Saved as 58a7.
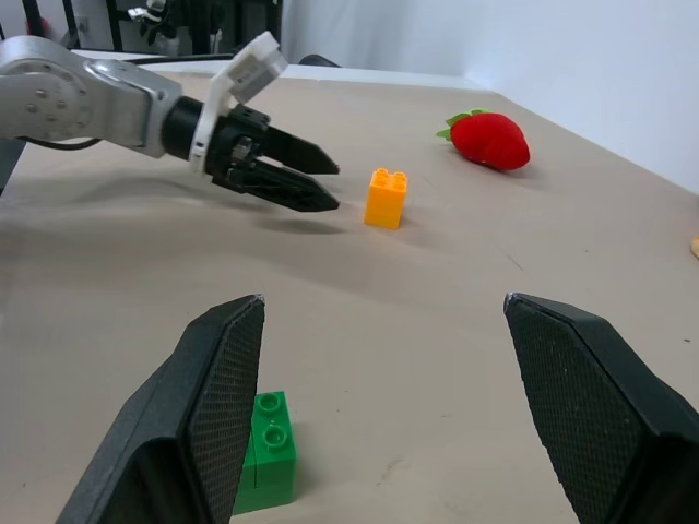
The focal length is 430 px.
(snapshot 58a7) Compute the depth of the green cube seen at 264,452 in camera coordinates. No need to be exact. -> 0.16 meters.
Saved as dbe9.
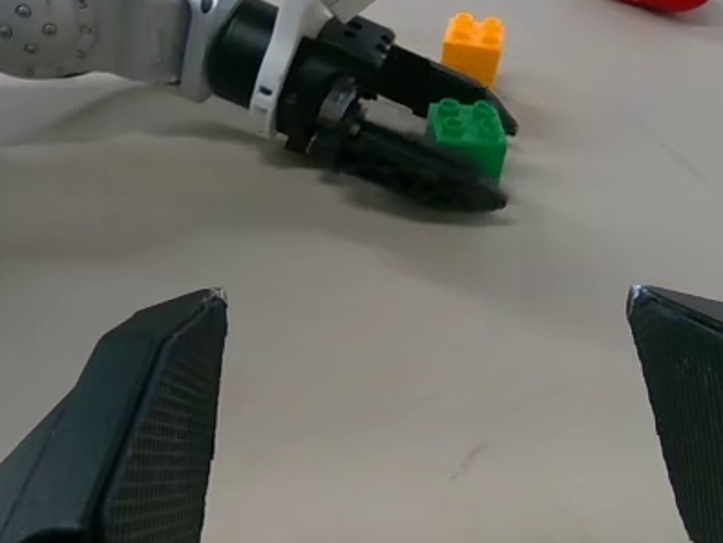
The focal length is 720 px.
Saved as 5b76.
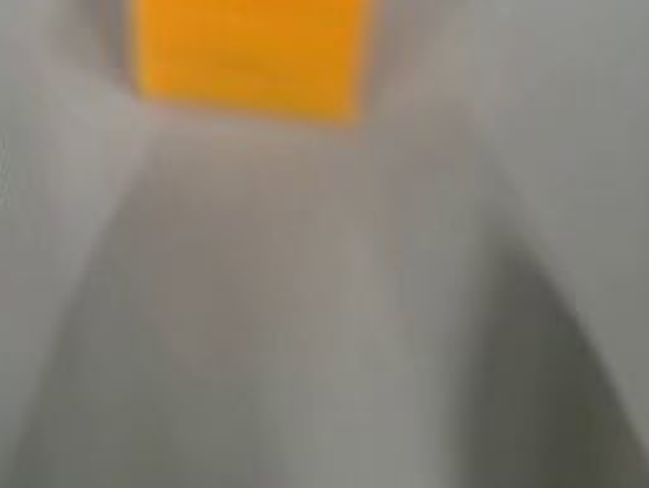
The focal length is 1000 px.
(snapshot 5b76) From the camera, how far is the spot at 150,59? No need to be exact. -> 0.14 meters.
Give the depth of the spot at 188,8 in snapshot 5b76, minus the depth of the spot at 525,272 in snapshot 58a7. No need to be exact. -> -0.21 meters.
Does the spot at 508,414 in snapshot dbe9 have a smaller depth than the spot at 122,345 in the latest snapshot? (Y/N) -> N.
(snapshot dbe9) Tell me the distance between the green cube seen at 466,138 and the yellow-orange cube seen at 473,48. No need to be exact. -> 0.08 meters.
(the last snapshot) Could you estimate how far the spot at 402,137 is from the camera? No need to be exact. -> 0.15 meters.
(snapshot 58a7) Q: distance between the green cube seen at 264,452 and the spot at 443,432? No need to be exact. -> 0.10 meters.
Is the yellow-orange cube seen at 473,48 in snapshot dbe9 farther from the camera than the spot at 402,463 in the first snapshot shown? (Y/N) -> Y.
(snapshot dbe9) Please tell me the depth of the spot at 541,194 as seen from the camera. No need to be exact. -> 0.33 meters.
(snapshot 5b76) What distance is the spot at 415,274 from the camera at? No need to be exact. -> 0.13 meters.
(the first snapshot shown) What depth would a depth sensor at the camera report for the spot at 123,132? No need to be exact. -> 0.32 meters.
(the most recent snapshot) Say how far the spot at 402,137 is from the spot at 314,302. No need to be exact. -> 0.03 meters.
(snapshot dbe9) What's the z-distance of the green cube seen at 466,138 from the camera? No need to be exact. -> 0.30 meters.
